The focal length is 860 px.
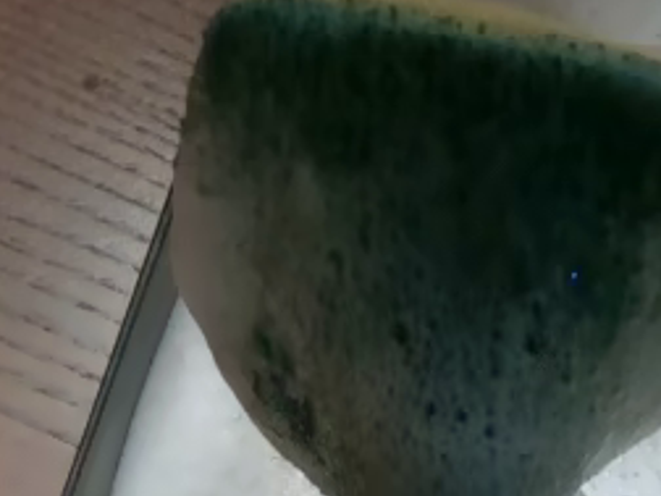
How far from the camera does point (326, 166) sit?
0.07 meters

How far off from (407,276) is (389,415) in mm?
12

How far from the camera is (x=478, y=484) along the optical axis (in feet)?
0.24

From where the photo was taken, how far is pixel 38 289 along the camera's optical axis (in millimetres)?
168

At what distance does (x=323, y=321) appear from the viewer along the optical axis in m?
0.07

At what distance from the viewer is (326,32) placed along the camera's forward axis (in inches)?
2.68

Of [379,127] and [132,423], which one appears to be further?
[132,423]

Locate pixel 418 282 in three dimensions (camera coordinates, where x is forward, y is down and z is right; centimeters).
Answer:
(6.9, 0.3, 0.7)

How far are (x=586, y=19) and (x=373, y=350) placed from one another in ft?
0.30

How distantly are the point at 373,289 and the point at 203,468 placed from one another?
112 mm

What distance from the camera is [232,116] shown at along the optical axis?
0.243ft

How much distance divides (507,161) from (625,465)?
0.12 metres

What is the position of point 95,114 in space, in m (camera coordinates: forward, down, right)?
(0.157, -0.024, -0.041)

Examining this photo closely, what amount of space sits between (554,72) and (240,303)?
35 millimetres

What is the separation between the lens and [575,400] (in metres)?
0.07

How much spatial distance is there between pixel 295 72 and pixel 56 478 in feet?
0.45

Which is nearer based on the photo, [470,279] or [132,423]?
[470,279]

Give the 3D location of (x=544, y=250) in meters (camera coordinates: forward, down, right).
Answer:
(0.067, 0.000, 0.017)

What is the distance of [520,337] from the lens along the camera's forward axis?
69mm

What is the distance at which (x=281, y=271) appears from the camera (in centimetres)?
7.5
